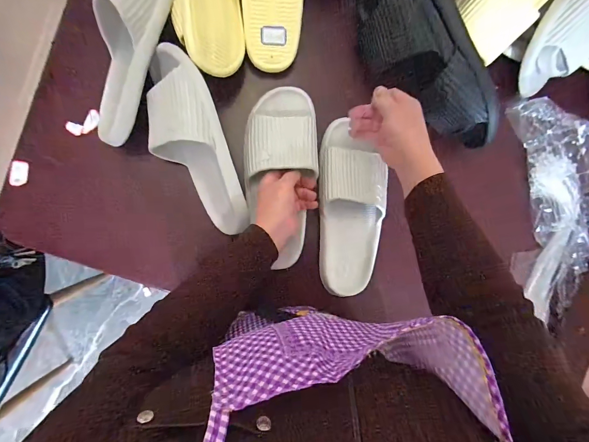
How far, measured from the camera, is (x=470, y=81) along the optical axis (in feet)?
1.41

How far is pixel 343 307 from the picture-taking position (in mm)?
513

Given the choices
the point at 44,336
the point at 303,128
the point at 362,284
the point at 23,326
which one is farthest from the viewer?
the point at 44,336

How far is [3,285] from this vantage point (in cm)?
69.4

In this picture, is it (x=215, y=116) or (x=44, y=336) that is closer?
(x=215, y=116)

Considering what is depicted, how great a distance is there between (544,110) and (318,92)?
35.9 cm

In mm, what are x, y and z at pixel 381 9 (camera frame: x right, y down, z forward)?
(125, -306, 445)

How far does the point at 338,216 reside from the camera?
1.595ft

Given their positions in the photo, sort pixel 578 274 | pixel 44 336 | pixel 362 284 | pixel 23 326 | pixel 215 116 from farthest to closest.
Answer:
pixel 44 336, pixel 23 326, pixel 578 274, pixel 362 284, pixel 215 116

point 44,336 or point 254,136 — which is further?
point 44,336

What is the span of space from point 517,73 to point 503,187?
0.19 metres

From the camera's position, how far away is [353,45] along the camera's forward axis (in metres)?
0.48

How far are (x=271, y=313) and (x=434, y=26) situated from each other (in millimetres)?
464

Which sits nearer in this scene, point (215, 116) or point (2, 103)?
point (215, 116)

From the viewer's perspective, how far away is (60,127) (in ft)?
1.52

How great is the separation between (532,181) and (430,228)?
12.17 inches

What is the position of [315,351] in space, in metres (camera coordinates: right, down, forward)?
(0.016, 0.100, 0.230)

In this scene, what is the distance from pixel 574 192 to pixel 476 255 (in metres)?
0.34

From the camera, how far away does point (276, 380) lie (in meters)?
0.19

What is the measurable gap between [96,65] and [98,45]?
1.19 inches

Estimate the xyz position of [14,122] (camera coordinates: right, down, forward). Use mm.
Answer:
(-438, -153, 467)

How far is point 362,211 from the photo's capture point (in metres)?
0.49

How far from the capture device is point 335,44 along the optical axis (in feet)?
1.58
